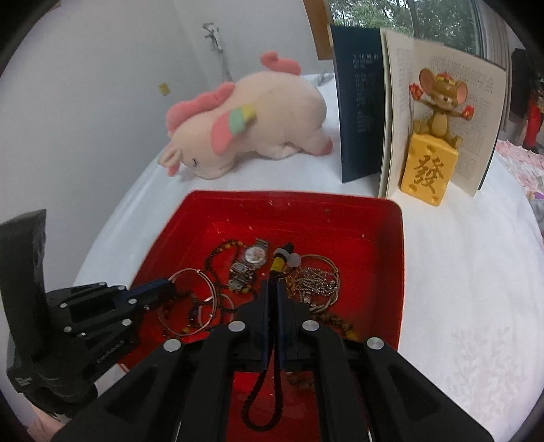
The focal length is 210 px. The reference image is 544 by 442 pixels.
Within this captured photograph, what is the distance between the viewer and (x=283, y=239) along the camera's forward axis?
252 mm

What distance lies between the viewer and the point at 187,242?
26.6cm

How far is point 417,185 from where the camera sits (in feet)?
0.73

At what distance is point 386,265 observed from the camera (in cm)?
16.7

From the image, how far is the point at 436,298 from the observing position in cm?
15.4

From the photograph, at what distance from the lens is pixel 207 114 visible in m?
0.29

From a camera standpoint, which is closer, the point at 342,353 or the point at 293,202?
the point at 342,353

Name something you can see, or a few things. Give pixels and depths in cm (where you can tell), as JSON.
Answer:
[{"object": "red tray", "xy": [391, 292], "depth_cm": 13.6}, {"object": "yellow bead", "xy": [281, 264], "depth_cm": 13.0}, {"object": "yellow block", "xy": [432, 163], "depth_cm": 18.7}, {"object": "open book", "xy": [384, 112]}, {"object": "wristwatch", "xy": [253, 257], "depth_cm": 23.5}, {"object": "pink plush unicorn", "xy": [252, 119], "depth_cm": 27.2}]

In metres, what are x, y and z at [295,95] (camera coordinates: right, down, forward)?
(0.036, -0.203, 0.261)

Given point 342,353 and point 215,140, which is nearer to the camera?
point 342,353

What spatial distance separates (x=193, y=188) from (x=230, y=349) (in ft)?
1.22

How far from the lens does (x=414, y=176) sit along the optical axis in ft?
0.72

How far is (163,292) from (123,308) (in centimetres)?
4.6

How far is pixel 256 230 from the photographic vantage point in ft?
0.90

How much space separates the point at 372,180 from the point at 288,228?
0.15 meters

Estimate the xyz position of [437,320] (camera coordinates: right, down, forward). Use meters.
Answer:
(0.161, 0.086, 0.141)

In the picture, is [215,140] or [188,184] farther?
[188,184]

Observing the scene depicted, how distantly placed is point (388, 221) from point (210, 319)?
207mm
